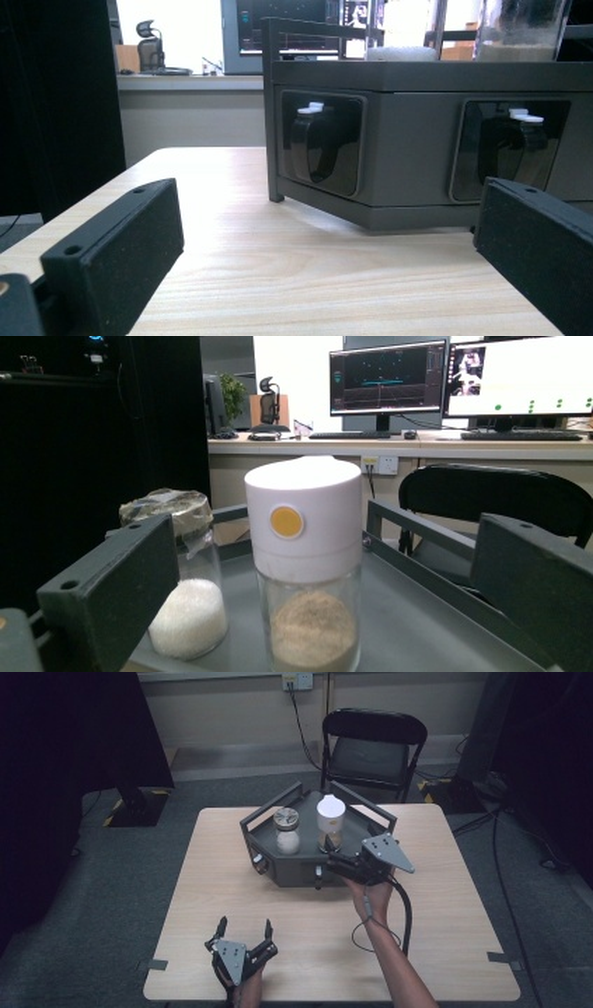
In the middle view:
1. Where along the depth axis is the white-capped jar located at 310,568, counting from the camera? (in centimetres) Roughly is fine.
15 centimetres
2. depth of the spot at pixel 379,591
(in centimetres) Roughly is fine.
28 centimetres
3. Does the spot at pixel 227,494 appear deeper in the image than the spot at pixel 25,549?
yes
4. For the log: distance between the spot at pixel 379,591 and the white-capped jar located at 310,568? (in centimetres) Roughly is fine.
15 centimetres
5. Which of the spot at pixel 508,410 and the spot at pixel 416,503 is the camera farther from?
the spot at pixel 508,410
